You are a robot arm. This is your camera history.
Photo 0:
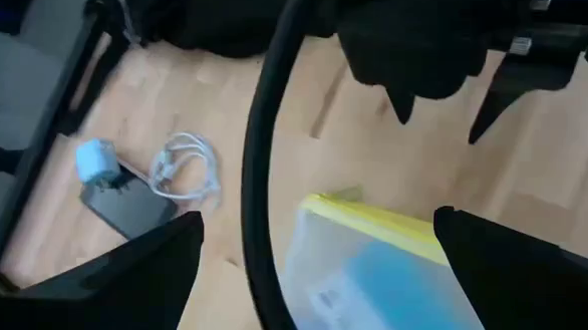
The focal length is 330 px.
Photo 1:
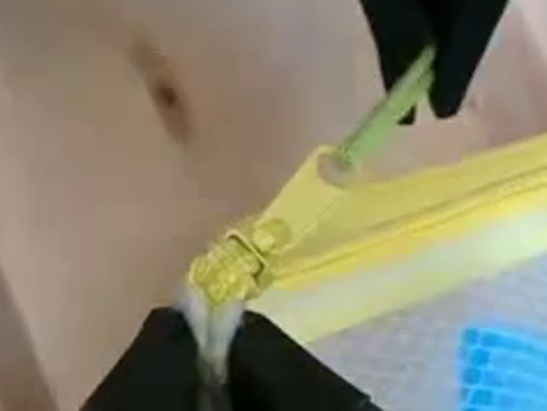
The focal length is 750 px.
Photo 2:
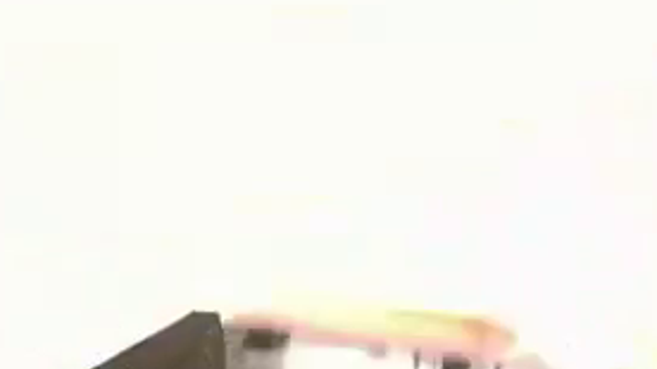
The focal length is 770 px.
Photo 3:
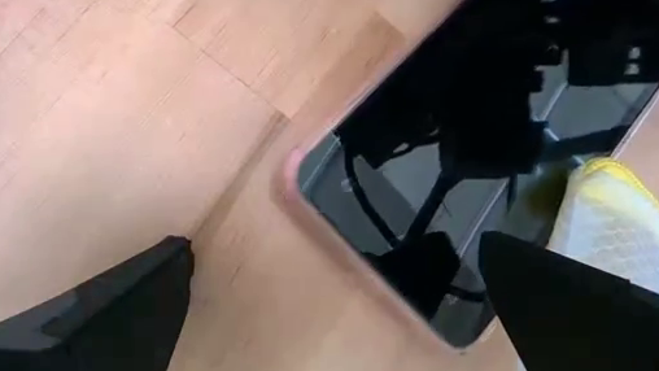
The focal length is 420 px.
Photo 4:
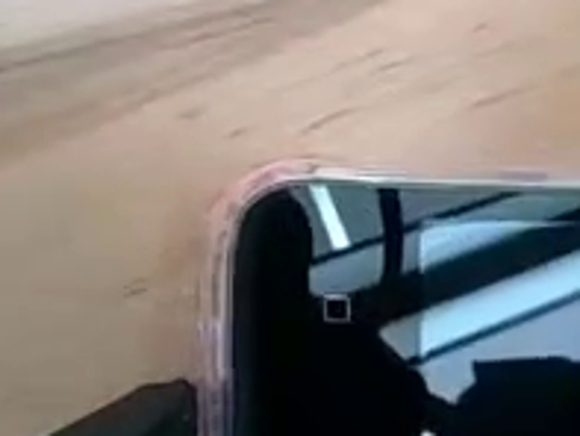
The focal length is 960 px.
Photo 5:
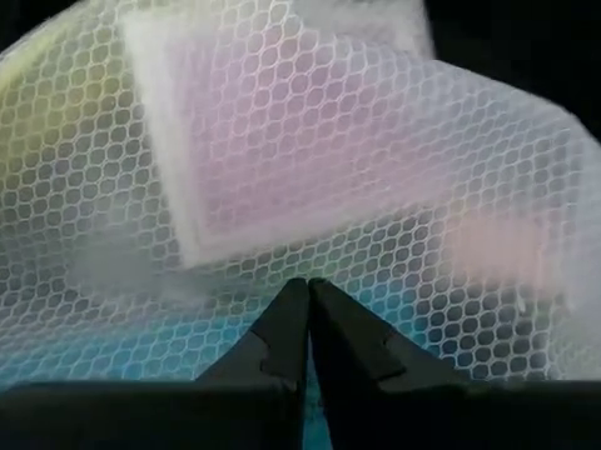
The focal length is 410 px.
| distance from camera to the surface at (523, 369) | 127 mm |
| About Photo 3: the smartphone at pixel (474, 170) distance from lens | 134 mm |
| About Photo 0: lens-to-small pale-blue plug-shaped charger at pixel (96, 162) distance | 385 mm |
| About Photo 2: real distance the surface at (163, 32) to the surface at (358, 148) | 55 mm |
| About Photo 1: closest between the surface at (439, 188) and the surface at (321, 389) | the surface at (321, 389) |
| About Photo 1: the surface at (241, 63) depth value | 186 mm |
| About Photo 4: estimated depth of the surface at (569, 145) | 112 mm |
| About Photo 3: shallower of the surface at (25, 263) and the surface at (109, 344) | the surface at (109, 344) |
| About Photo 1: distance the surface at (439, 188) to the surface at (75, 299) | 87 mm |
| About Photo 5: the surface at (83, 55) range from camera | 110 mm |
